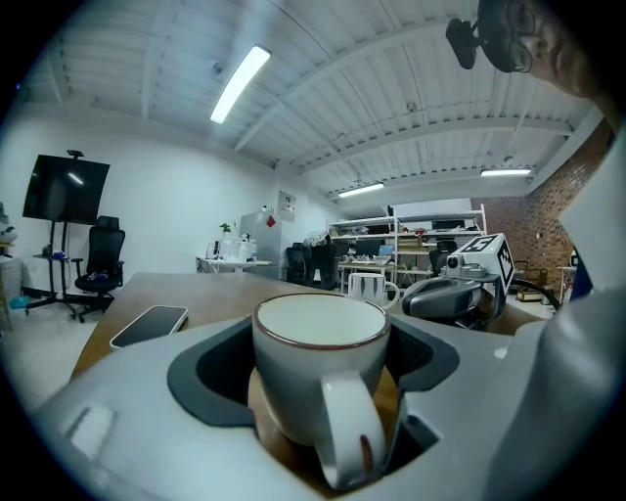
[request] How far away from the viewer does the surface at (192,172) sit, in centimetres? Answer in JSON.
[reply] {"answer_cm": 182.6}
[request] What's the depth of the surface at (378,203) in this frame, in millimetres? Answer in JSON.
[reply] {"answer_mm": 4010}
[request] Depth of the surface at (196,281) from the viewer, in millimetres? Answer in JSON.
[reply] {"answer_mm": 497}
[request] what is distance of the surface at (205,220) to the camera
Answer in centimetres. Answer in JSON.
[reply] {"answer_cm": 204.9}
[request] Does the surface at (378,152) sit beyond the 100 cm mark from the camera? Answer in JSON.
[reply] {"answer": true}
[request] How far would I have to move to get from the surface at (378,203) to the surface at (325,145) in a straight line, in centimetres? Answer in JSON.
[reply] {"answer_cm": 231.6}
